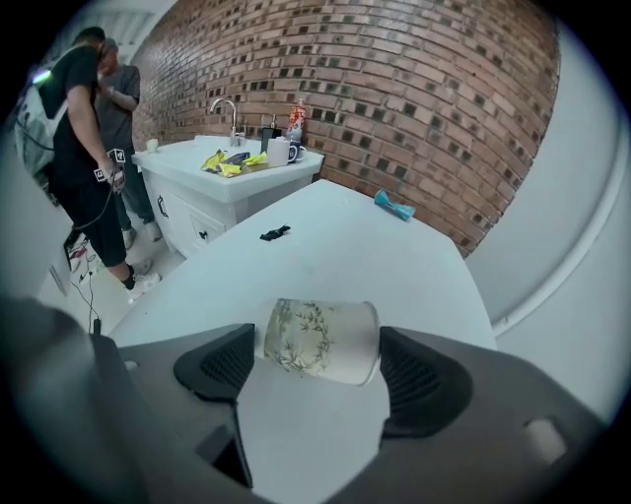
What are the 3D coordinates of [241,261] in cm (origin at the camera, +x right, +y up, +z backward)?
(-10.6, -1.1, -19.9)

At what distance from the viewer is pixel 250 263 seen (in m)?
0.20

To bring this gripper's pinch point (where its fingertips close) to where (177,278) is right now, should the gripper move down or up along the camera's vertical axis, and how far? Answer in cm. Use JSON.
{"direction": "up", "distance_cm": 2.1}

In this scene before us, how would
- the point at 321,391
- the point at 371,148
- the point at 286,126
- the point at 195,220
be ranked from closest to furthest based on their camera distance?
the point at 321,391 < the point at 195,220 < the point at 371,148 < the point at 286,126

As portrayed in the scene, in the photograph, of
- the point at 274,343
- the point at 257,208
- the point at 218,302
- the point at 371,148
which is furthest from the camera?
the point at 371,148

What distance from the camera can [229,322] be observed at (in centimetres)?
13.9

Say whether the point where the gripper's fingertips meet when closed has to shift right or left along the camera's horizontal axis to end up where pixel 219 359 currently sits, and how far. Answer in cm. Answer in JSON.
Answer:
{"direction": "left", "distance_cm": 3.6}

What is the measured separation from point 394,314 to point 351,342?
157mm

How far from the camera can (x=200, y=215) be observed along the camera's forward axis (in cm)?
41.3

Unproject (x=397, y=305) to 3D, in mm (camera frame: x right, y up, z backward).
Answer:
(126, -81, -208)

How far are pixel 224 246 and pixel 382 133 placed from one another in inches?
25.77

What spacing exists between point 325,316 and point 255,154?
0.78 m

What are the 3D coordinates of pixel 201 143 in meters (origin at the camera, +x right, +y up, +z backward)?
(-0.745, 0.720, -0.700)

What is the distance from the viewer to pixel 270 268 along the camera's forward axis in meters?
0.20

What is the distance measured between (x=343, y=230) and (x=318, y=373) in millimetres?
275

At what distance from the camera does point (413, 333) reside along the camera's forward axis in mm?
65

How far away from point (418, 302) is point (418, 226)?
1.165 feet

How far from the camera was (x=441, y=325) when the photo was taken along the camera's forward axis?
0.642ft

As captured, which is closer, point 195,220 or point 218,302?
point 218,302

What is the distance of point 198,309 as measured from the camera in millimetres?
137

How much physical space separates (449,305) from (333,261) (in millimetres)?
253

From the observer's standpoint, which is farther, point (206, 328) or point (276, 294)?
point (276, 294)

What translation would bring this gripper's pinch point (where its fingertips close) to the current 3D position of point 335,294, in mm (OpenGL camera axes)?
(34, -3, -91)

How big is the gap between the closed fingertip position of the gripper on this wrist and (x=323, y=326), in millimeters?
30

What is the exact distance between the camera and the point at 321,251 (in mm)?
252

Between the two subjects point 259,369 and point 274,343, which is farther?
point 259,369

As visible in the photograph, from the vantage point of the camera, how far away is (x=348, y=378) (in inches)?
2.86
